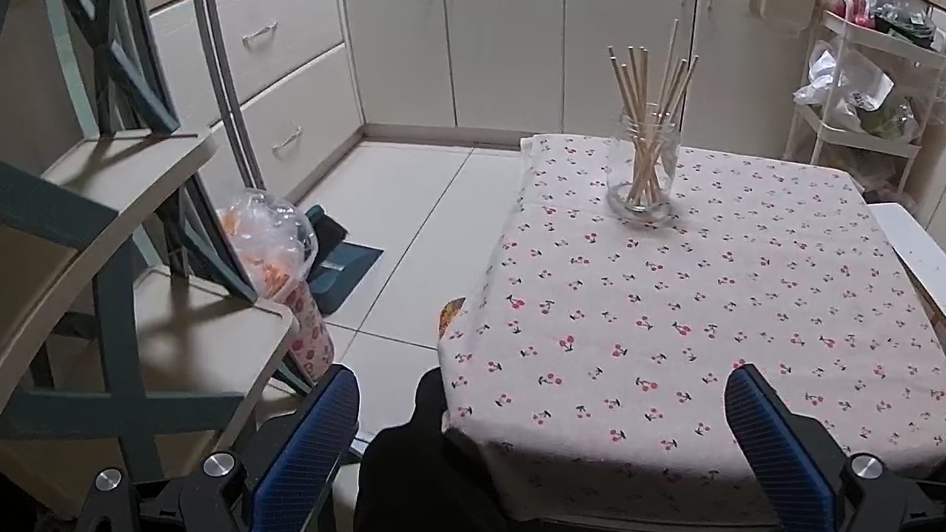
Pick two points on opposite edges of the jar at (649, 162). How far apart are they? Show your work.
Actual size ~ 8.3 cm
Edges: (607, 158), (676, 165)
Apparent size = sqrt((676 - 607)**2 + (165 - 158)**2) = 69 px
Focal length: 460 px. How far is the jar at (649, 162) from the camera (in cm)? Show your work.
Depth = focal length * actual size / apparent size = 460 * 8.3 / 69 = 55.3 cm
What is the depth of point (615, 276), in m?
0.469
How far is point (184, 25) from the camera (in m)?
0.712
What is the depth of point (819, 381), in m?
0.351
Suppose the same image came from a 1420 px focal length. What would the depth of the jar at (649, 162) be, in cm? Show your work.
Depth = focal length * actual size / apparent size = 1420 * 8.3 / 69 = 170.8 cm
